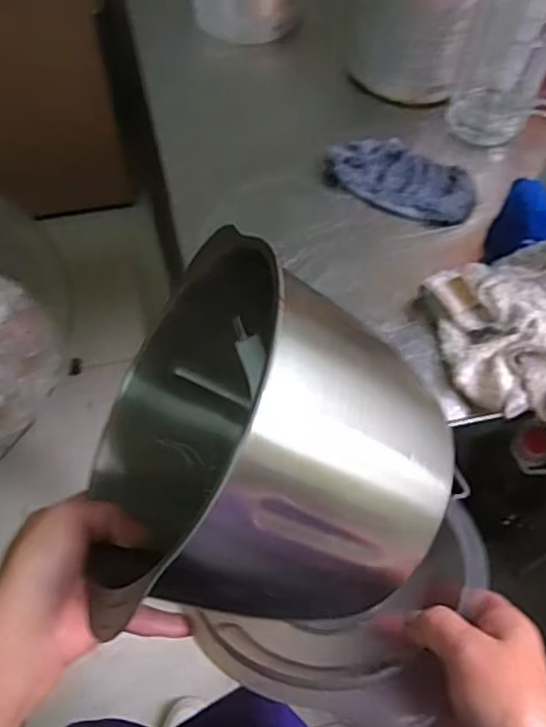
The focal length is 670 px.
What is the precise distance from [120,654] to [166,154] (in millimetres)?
928

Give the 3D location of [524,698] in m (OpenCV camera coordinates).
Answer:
(0.118, 0.158, 0.313)

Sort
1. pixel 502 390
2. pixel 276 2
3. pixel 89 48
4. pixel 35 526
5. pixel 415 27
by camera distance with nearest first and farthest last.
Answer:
pixel 35 526 < pixel 502 390 < pixel 415 27 < pixel 276 2 < pixel 89 48

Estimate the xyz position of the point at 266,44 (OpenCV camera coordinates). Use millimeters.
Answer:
(-9, -375, 805)

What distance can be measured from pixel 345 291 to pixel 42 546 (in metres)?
0.380

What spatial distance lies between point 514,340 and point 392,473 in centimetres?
27.4

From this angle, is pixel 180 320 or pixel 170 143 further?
pixel 170 143

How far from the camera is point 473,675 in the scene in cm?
32.0

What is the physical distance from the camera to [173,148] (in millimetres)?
708

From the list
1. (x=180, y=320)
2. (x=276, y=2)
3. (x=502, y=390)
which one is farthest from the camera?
(x=276, y=2)

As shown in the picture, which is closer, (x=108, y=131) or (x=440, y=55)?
(x=440, y=55)

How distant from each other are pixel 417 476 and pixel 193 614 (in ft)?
0.554

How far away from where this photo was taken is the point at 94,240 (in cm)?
109.3

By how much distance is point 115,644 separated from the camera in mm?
1190

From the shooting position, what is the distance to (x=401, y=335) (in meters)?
0.587

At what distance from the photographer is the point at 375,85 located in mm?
723

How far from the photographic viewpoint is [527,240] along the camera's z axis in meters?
0.577

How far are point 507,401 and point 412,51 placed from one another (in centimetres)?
37.2

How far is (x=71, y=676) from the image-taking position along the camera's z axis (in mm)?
1146

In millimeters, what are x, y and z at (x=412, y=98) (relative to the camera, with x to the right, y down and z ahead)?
(147, -280, 732)

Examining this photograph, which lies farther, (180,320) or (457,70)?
(457,70)

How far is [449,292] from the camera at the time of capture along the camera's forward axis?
0.575 m

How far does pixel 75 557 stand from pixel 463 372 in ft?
1.145
